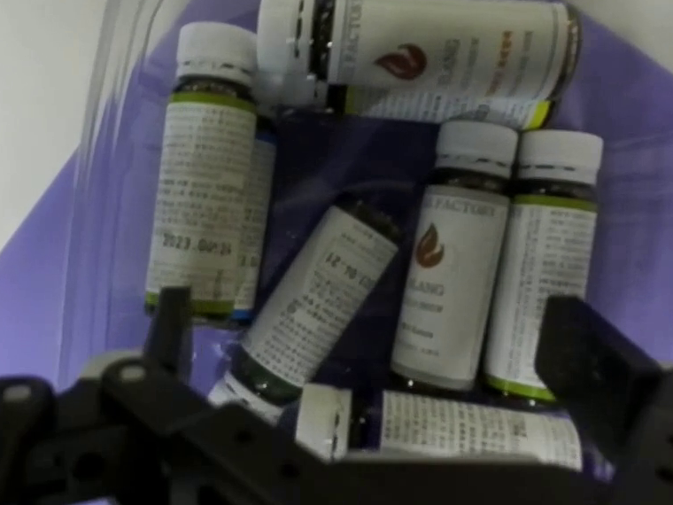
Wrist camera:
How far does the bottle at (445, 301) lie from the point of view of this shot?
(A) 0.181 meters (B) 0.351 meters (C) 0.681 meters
(A)
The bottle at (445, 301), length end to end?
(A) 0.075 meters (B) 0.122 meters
(A)
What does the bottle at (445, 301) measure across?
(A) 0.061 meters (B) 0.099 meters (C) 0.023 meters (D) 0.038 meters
(C)
